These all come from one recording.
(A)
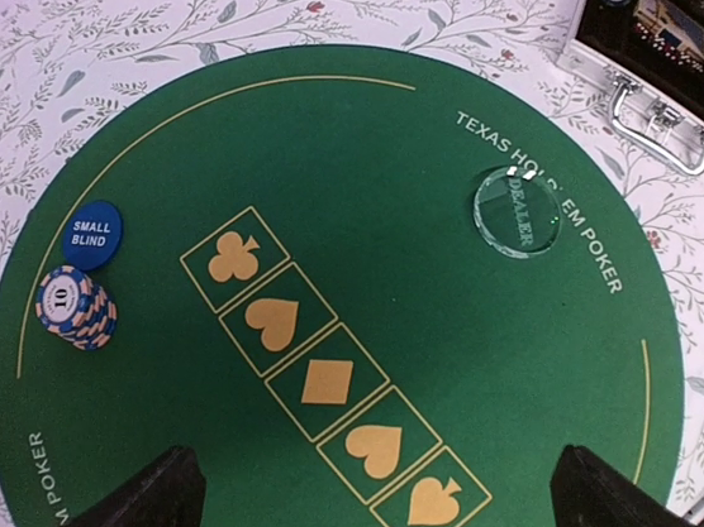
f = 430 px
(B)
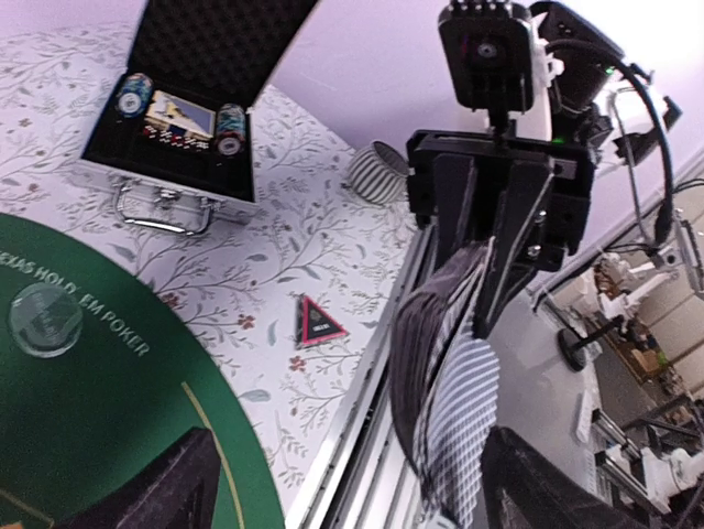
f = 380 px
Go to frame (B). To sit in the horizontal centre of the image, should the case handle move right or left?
right

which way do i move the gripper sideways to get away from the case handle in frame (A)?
left

